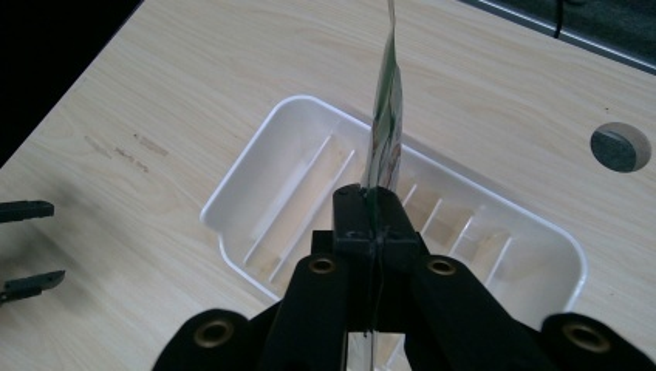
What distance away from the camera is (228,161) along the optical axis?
1.149ft

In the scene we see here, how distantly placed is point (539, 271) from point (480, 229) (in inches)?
1.90

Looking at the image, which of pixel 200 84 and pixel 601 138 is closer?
pixel 601 138

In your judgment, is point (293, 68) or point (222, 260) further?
point (293, 68)

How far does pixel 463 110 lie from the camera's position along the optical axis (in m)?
0.335

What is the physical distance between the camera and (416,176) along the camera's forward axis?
25.5cm

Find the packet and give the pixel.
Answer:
(387,116)

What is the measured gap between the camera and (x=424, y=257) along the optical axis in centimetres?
7.6

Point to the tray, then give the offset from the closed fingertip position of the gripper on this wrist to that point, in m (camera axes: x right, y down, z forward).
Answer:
(256, 166), offset (-0.065, -0.024, 0.154)

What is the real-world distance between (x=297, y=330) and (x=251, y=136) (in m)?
0.318

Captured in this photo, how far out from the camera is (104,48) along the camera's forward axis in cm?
41.1

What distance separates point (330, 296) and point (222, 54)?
386 mm

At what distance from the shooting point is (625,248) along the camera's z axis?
0.284 meters

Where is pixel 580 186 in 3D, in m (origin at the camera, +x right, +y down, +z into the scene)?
(0.231, 0.000, 0.302)

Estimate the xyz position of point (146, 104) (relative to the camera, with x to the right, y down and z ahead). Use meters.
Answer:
(-0.206, -0.094, 0.381)

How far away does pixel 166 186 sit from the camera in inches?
13.82

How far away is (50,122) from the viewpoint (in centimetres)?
39.2

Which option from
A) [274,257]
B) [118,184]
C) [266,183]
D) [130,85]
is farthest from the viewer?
[130,85]

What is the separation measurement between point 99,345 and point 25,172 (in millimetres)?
218
